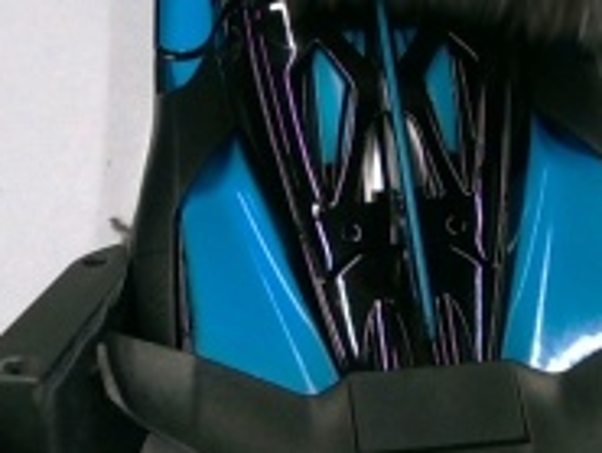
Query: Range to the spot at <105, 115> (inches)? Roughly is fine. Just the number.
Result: 5
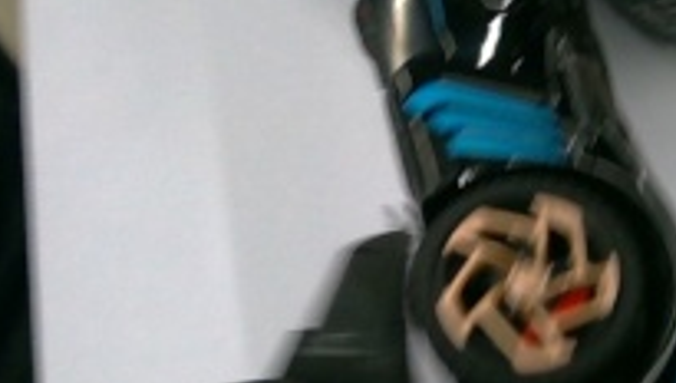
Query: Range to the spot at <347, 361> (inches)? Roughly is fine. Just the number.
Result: 3
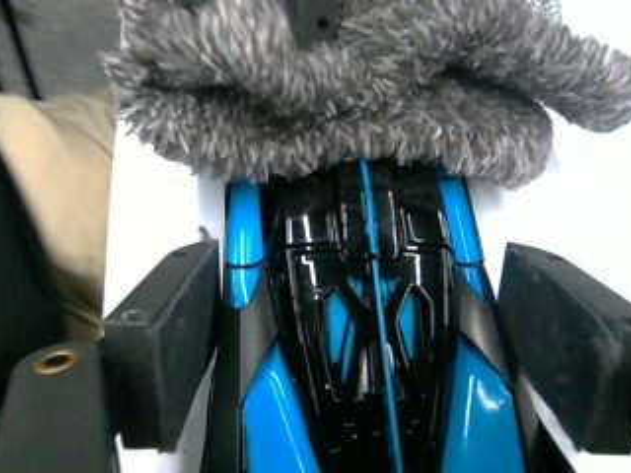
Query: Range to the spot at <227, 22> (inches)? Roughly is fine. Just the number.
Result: 3
